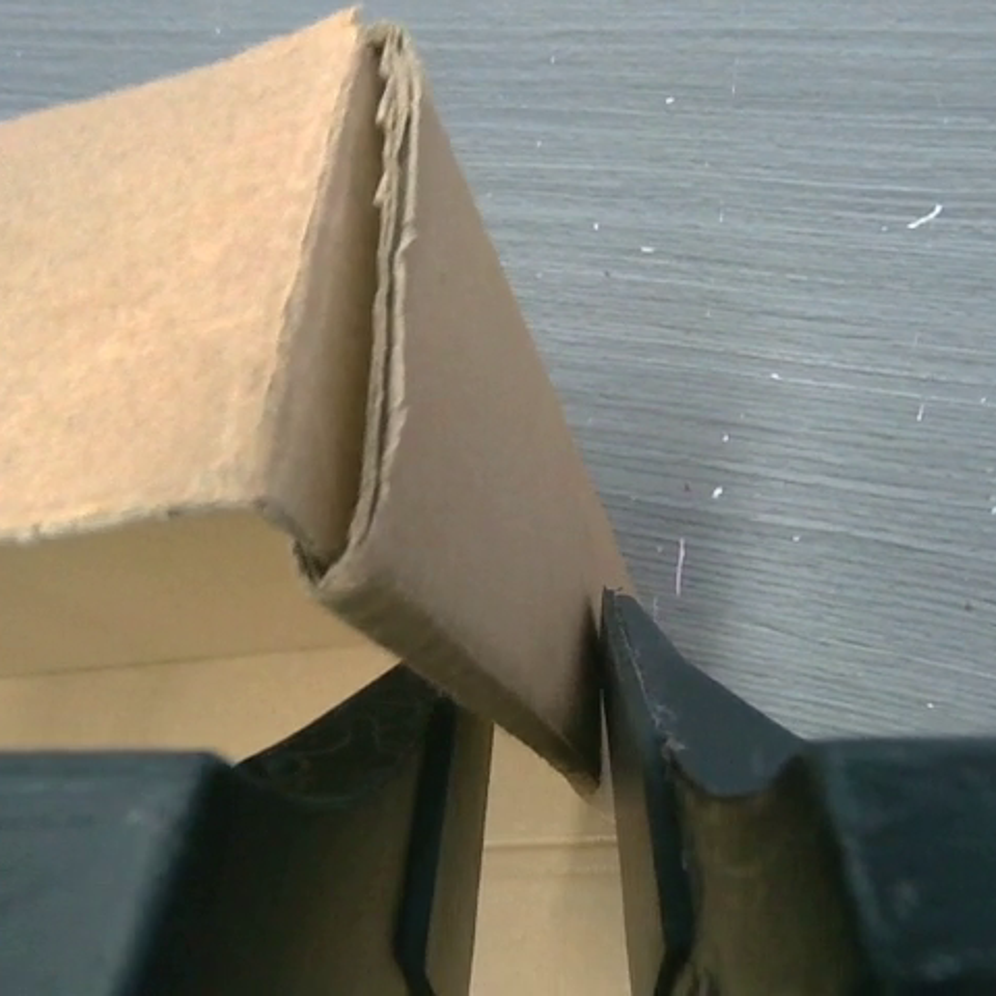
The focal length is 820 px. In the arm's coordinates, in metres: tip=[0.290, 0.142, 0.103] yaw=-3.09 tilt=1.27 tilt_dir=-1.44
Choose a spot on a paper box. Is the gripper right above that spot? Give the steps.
Paper box: at (237, 434)
Where the gripper would land: (543, 605)
Error right in the image ≈ 0.001 m
Error up in the image ≈ -0.013 m (as if seen from straight overhead; perspective puts the point's pixel above the landing spot)
Image right, in the arm's axes = (cos(yaw), sin(yaw)) = (cos(-3.09), sin(-3.09)) = (-0.999, -0.052)
Image up, in the arm's axes = (-sin(yaw), cos(yaw)) = (0.052, -0.999)
Move = error right · image right + error up · image up = 0.001 · (-0.999, -0.052) + (-0.013) · (0.052, -0.999) = (-0.002, 0.013) m
Target = tip + move = (0.290, 0.142) + (-0.002, 0.013) = (0.288, 0.155) m
Length of the move = √((-0.002)² + 0.013²) = 0.013 m
Lined up (within 0.02 m)? 0.013 < 0.02, so yes
